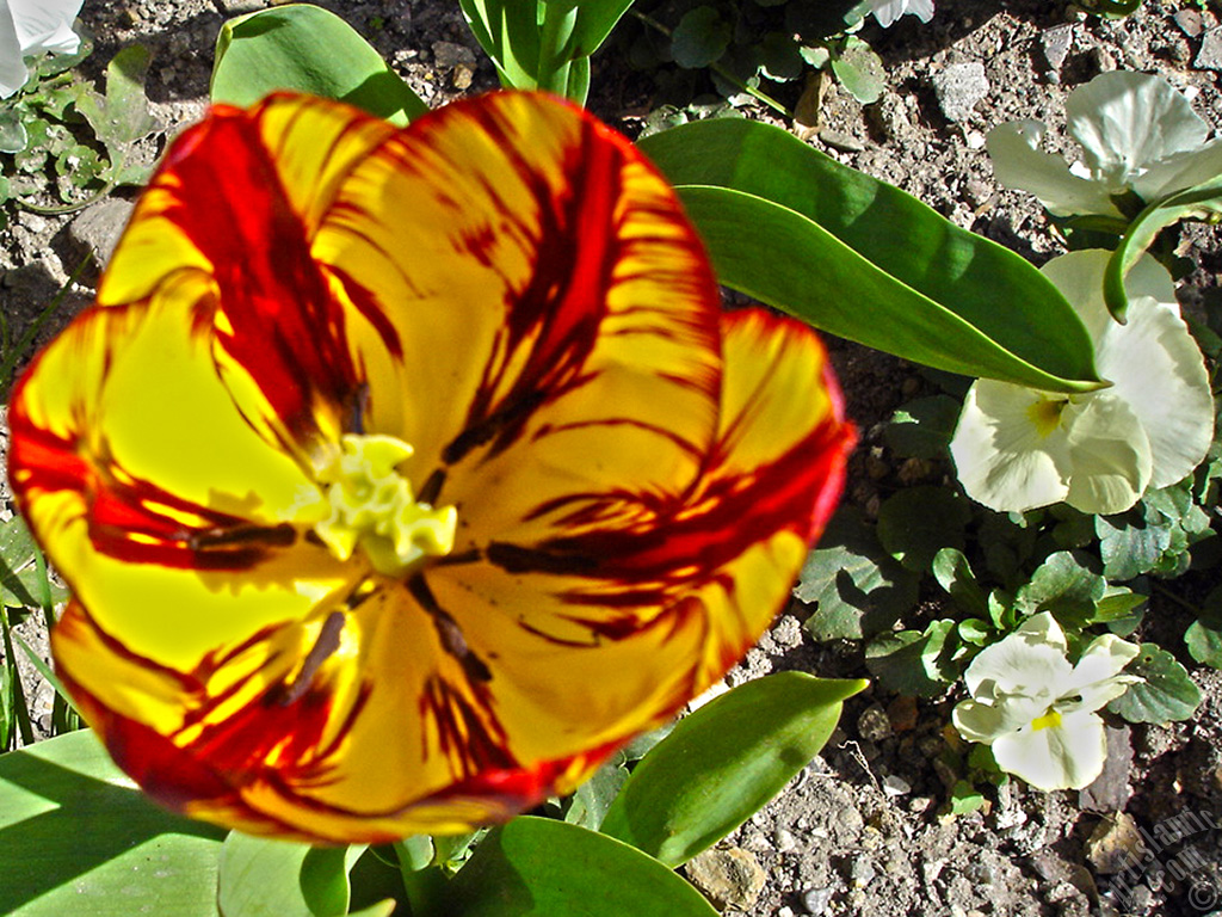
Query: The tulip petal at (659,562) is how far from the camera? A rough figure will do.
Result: About 25 cm.
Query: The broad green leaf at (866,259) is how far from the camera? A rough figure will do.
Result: About 29 cm.
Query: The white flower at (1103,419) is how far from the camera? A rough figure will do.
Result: About 34 cm.
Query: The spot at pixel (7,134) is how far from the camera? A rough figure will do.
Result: About 39 cm.
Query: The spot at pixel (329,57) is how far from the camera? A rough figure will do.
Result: About 30 cm.
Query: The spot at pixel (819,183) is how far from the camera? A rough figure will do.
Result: About 30 cm.
